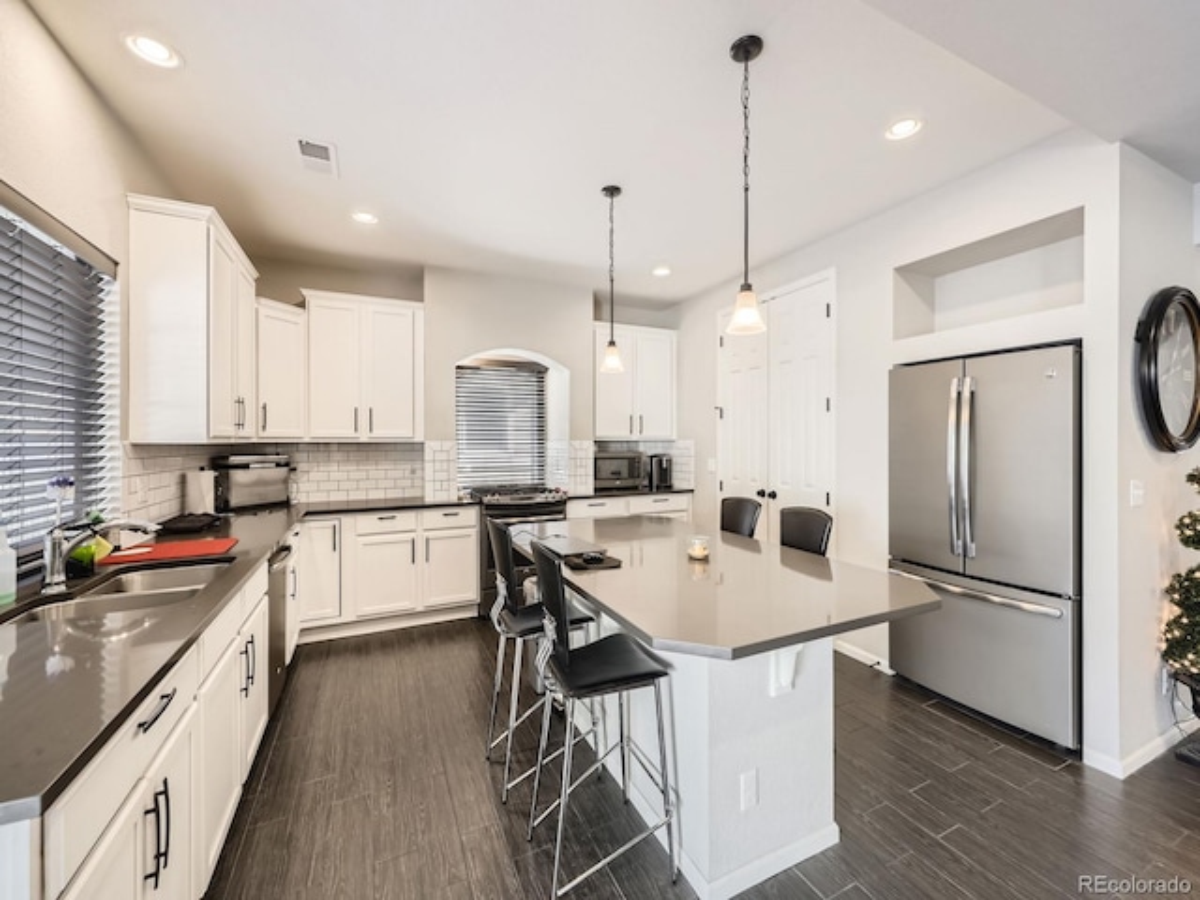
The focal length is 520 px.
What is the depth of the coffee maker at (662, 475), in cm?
535.2
